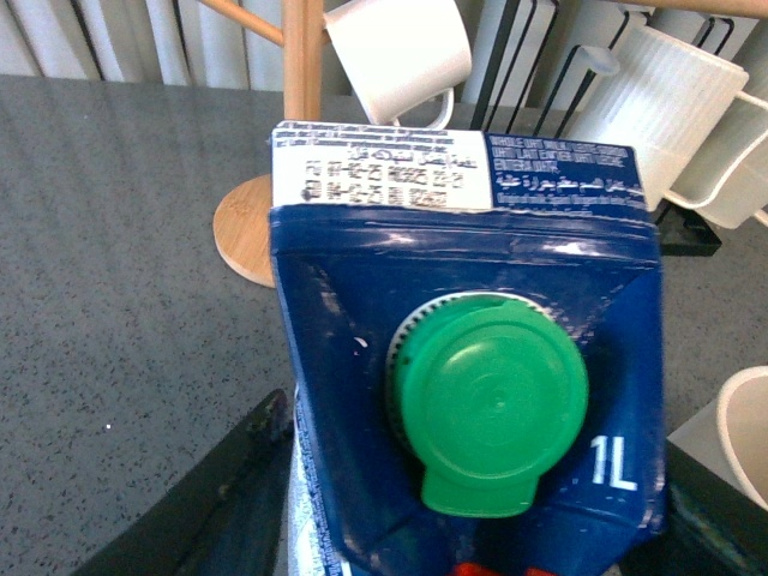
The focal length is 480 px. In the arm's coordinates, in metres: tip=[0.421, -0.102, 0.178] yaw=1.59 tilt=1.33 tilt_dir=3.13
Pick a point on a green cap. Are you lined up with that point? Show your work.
Green cap: at (486, 402)
Where the gripper would land if lowered straight down: (426, 396)
Offset right in the image ~ 0.002 m
Offset up in the image ~ -0.022 m
Image right, in the arm's axes = (cos(yaw), sin(yaw)) = (cos(1.59), sin(1.59)) = (-0.019, 1.000)
Image up, in the arm's axes = (-sin(yaw), cos(yaw)) = (-1.000, -0.019)
Move = offset right * image right + offset up * image up = 0.002 * (-0.019, 1.000) + (-0.022) * (-1.000, -0.019) = (0.022, 0.002) m
Target = tip + move = (0.421, -0.102) + (0.022, 0.002) = (0.443, -0.100) m
Length of the move = sqrt(0.022**2 + 0.002**2) = 0.022 m
Lined up (within 0.02 m)? 0.022 >= 0.02, so no
